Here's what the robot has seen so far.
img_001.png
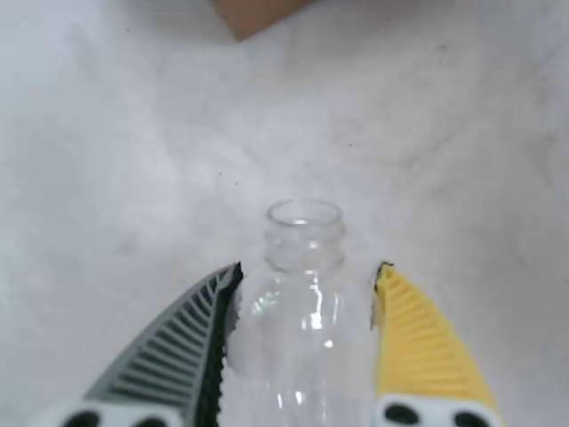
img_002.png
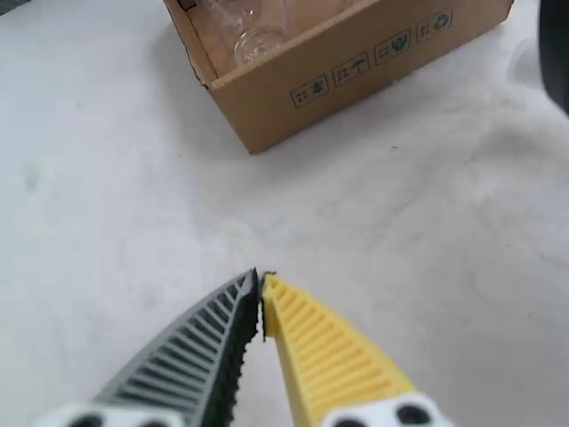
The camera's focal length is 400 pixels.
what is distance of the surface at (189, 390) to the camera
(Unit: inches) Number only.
3.4
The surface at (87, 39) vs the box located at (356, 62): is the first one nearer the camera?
No
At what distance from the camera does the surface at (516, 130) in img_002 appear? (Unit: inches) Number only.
7.2
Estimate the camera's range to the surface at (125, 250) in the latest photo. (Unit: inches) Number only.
8.5
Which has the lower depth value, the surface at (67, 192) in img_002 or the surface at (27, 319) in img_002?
surface at (27, 319) in img_002
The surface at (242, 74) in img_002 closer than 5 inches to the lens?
No
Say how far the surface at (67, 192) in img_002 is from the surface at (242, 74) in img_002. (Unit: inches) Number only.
5.8
